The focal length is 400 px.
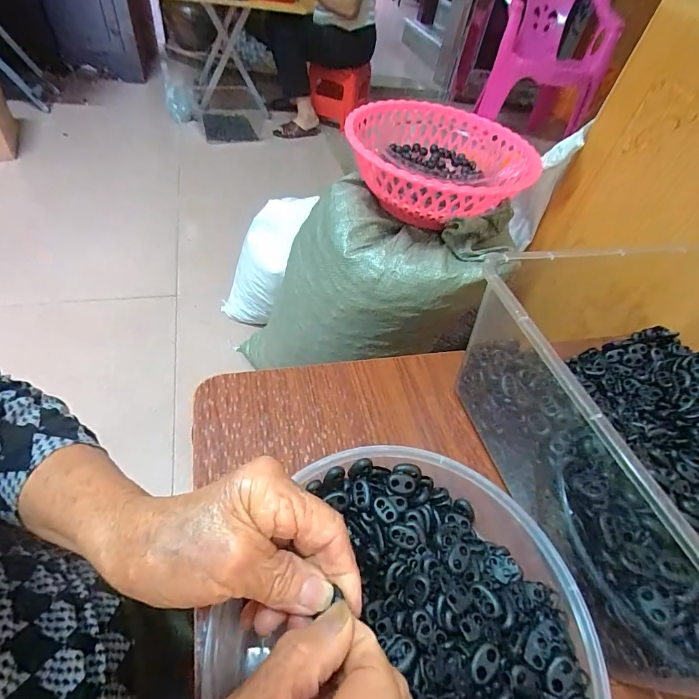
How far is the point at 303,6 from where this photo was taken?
1675 millimetres

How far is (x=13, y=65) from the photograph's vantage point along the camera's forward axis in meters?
1.614

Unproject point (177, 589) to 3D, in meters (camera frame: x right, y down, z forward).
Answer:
(-0.071, 0.099, 0.164)

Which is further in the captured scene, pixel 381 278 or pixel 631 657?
pixel 381 278

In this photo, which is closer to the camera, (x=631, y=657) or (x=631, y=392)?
(x=631, y=657)

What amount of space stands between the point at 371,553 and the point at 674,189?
0.570 metres

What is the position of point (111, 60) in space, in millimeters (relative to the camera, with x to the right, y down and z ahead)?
(-1180, -1431, 1961)

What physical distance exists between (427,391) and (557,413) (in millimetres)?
130

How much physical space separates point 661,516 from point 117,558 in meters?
0.251

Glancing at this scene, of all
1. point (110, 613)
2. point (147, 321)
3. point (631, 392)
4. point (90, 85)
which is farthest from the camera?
point (90, 85)

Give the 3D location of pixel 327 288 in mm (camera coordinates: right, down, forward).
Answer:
(-35, -98, 638)

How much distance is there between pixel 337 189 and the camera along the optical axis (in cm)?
65.3

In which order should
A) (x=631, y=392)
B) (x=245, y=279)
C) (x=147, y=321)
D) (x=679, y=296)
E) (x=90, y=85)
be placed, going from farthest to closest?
(x=90, y=85) → (x=147, y=321) → (x=245, y=279) → (x=679, y=296) → (x=631, y=392)

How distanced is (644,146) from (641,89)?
7.1cm

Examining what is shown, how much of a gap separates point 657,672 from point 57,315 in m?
1.415

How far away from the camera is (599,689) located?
0.224m

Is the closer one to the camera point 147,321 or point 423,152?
point 423,152

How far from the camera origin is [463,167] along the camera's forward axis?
0.689m

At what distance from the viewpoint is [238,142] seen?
5.877ft

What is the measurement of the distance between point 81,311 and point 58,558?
42.62 inches

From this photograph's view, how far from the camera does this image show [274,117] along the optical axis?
1937 mm

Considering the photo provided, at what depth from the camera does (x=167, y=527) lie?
0.172 m

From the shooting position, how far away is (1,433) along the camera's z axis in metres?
0.240
